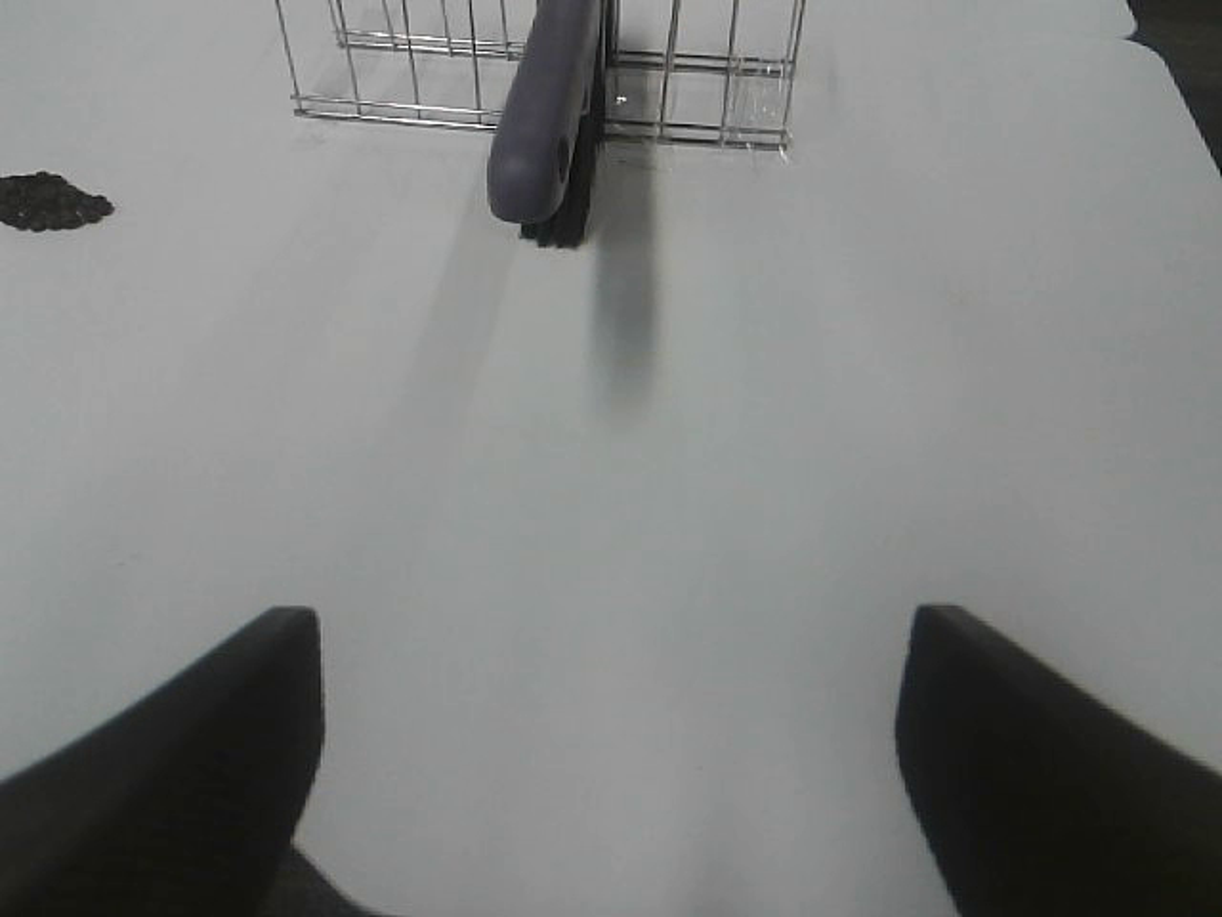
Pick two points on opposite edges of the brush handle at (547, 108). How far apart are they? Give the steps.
True span ≈ 2.8 cm
Opposite edges: (506, 98), (578, 117)
Span in the image = √((578 − 506)² + (117 − 98)²) = 74 px
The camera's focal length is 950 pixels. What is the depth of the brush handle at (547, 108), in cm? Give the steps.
Distance from the camera = focal length × true span / span in the image = 950 × 2.8 / 74 = 35.9 cm
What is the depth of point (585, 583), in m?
0.379
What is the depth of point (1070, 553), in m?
0.396
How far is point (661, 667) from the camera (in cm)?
35.8
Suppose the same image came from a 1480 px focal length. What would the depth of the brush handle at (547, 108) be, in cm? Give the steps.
Distance from the camera = focal length × true span / span in the image = 1480 × 2.8 / 74 = 56.0 cm
